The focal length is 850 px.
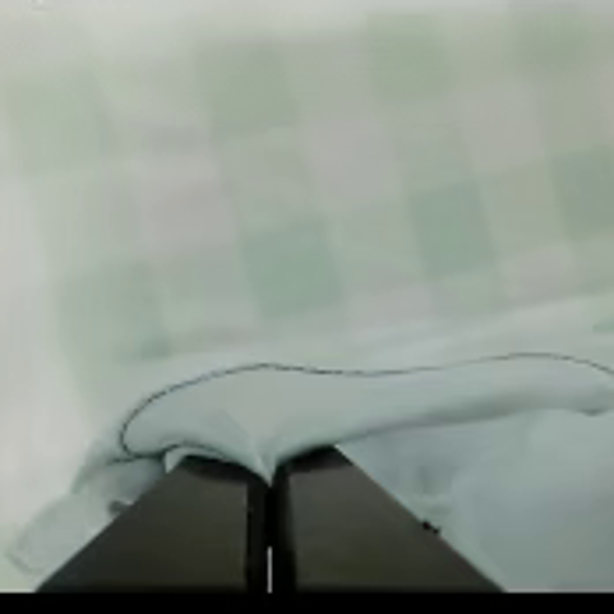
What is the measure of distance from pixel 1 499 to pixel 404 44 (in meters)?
0.255

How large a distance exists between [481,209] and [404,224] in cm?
3.9

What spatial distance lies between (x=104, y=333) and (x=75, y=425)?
36mm

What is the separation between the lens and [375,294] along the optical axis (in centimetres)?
36.5

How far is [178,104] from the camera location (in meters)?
0.344

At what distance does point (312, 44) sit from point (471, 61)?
77 mm

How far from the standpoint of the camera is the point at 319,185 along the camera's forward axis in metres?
0.361

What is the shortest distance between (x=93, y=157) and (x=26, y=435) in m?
0.110

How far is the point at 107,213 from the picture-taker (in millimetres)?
330

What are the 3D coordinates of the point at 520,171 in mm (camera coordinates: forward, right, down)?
(394, 98, -63)

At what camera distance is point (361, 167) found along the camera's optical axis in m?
0.368

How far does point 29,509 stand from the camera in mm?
311

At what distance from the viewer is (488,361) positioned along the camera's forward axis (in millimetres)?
381

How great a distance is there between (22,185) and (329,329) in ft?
0.444

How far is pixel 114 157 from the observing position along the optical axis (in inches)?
13.12

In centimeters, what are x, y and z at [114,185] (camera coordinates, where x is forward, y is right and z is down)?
(33.2, -7.6, -4.8)

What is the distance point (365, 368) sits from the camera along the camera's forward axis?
36.1 centimetres

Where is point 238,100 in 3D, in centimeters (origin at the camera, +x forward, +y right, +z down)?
(35.2, -2.9, -8.6)
